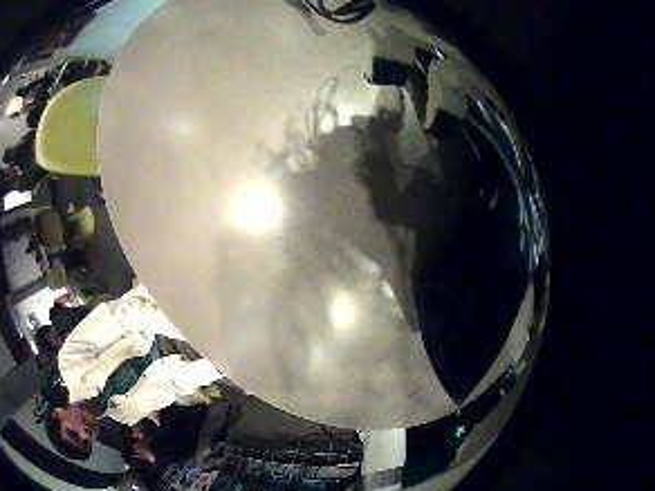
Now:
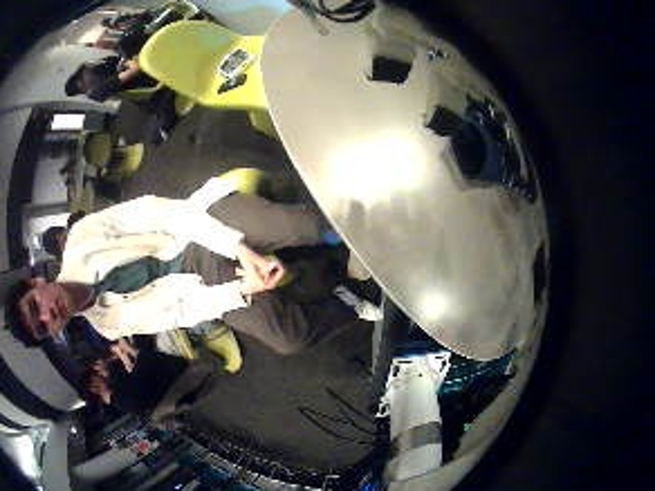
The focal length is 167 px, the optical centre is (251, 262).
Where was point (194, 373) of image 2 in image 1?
[214, 417]
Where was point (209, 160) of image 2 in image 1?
hidden
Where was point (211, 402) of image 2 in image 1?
[247, 423]
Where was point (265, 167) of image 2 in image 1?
hidden
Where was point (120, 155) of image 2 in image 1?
[73, 223]
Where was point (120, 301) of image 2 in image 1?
[124, 399]
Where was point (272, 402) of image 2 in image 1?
hidden
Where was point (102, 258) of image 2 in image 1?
[94, 378]
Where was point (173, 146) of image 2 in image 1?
hidden
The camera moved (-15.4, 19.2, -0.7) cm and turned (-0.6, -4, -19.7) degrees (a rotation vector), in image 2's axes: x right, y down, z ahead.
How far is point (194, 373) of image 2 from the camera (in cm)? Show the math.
Same point in image 1: (214, 417)
Lens distortion: too large to triangulate
Estimated depth ≈ 89.4 cm
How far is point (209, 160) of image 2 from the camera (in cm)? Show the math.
Same point in image 1: hidden, so can't triangulate
Estimated depth ≈ 120.5 cm
